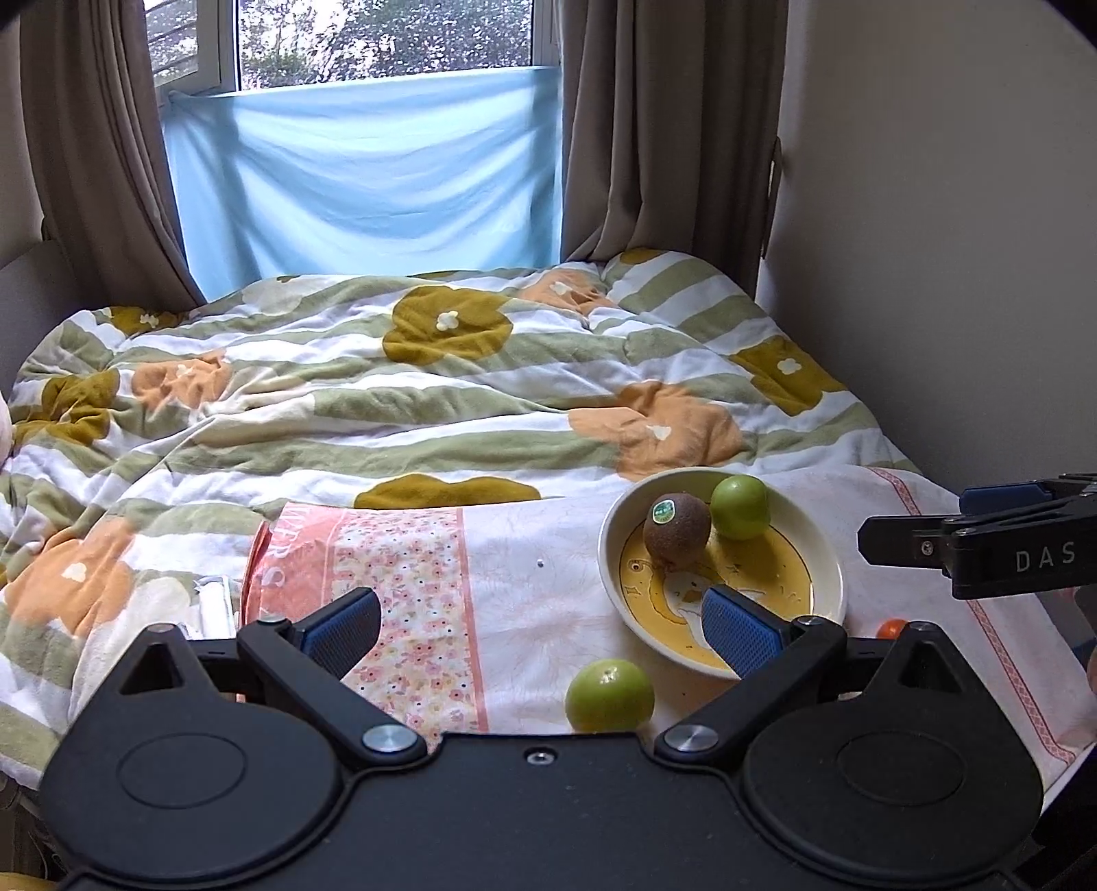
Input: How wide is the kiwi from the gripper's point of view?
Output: 50 millimetres
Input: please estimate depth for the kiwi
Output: 364 millimetres
